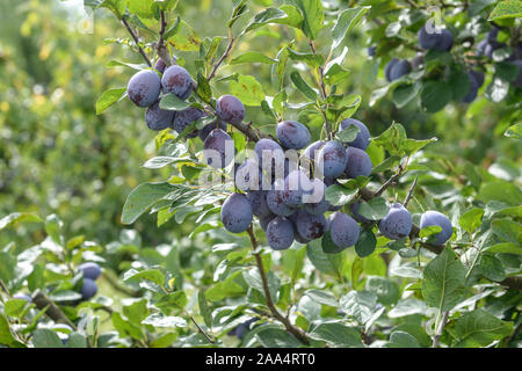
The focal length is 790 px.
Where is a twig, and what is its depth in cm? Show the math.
Pixel: (268, 295)
Edges: (247, 230), (306, 344)
Apparent span = √((306 − 247)² + (344 − 230)²) = 128 px
True span ≈ 16.5 cm
Distance = focal length × true span / apparent span = 790 × 16.5 / 128 = 101.8 cm
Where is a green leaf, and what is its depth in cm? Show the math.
Pixel: (443, 281)
Edges: (440, 310), (448, 247)
Apparent span = √((448 − 440)² + (310 − 247)²) = 64 px
True span ≈ 6.9 cm
Distance = focal length × true span / apparent span = 790 × 6.9 / 64 = 85.2 cm
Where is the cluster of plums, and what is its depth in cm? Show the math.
Pixel: (182, 88)
Edges: (129, 80), (239, 122)
Apparent span = √((239 − 129)² + (122 − 80)²) = 118 px
True span ≈ 12.0 cm
Distance = focal length × true span / apparent span = 790 × 12.0 / 118 = 80.3 cm
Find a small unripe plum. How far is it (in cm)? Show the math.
Pixel: (237, 213)
Edges: (237, 194), (237, 232)
Apparent span = 232 − 194 = 38 px
True span ≈ 4.0 cm
Distance = focal length × true span / apparent span = 790 × 4.0 / 38 = 83.2 cm
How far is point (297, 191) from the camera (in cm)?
76.9
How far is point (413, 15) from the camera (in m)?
1.144
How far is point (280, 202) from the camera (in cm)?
78.5
